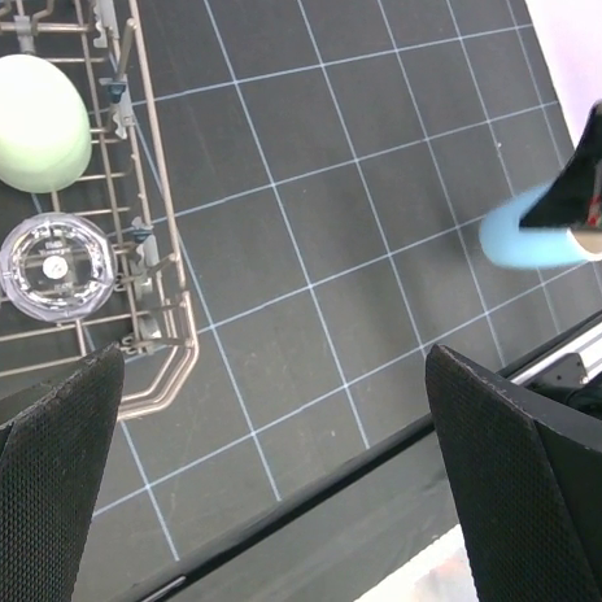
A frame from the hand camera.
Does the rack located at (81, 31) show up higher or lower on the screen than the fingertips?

Higher.

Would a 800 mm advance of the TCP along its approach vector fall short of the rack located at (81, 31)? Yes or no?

No.

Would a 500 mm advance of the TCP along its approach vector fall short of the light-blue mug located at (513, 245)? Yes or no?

No.

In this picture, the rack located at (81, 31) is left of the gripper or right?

Left.

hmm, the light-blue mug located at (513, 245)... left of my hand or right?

Right.

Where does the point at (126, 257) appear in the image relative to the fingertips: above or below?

Above.

